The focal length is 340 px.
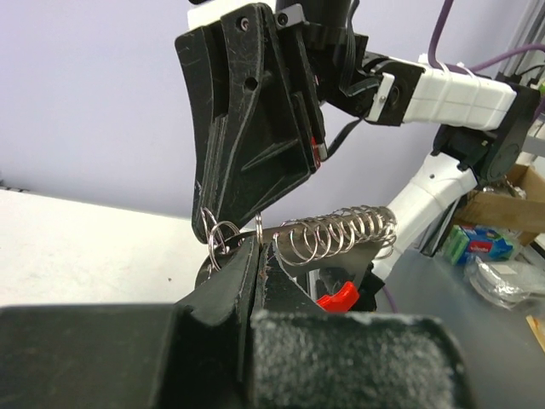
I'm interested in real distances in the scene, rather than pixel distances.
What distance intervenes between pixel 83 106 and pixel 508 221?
102.3 centimetres

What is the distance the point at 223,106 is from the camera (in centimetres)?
19.0

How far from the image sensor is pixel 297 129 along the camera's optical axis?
0.605ft

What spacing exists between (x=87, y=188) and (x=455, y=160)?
779 millimetres

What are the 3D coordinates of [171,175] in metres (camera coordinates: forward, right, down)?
(0.777, -0.230, -0.075)

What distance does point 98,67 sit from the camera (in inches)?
26.06

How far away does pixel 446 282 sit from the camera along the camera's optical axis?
0.723 meters

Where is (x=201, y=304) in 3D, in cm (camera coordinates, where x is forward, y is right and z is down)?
(7.7, -1.6, 2.2)

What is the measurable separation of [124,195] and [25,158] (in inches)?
9.28

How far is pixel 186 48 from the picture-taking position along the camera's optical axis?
0.641ft

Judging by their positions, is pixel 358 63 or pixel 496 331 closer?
pixel 358 63

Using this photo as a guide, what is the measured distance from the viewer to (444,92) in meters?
0.346

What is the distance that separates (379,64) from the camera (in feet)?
0.939

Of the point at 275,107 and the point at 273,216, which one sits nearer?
the point at 275,107

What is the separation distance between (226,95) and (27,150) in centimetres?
78.3

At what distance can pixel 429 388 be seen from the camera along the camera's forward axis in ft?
0.095

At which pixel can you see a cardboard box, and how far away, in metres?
(502, 204), 0.790 metres

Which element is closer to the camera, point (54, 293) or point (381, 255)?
point (381, 255)
